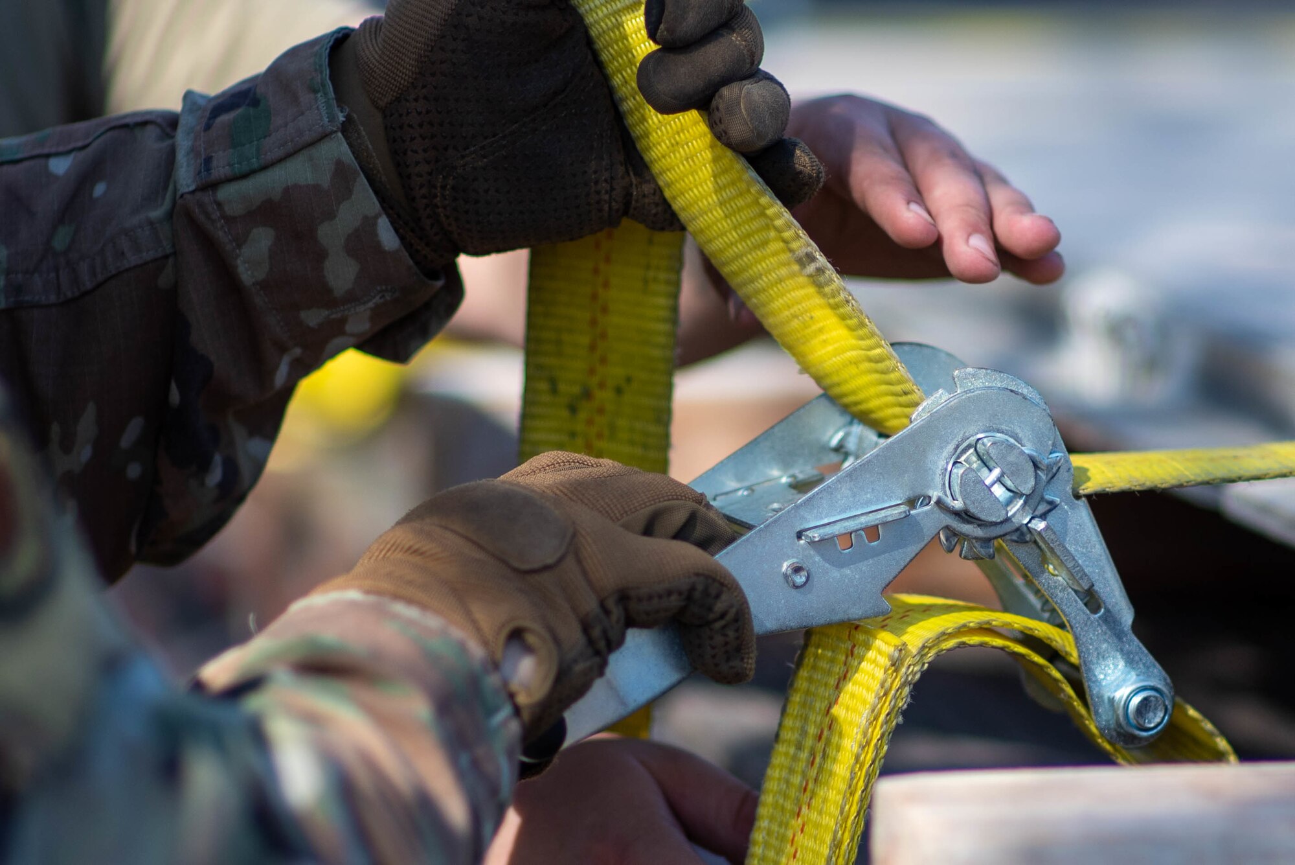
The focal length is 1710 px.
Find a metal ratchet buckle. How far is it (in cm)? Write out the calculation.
Pixel: (892, 514)
Edge pixels: (628, 634), (1099, 535)
Size in pixels = √((1099 − 628)² + (634 − 535)²) = 481 px
Actual size ≈ 16.8 cm
Distance from the camera = focal length × actual size ÷ size in pixels = 1710 × 16.8 ÷ 481 = 59.7 cm
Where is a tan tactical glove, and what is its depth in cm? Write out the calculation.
Pixel: (564, 573)
Edge pixels: (324, 584), (739, 588)
Size in pixels = √((739 − 324)² + (588 − 584)²) = 415 px
Actual size ≈ 12.9 cm
Distance from the camera = focal length × actual size ÷ size in pixels = 1710 × 12.9 ÷ 415 = 53.2 cm
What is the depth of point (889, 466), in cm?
59.2
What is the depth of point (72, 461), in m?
0.698
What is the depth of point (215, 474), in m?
0.734
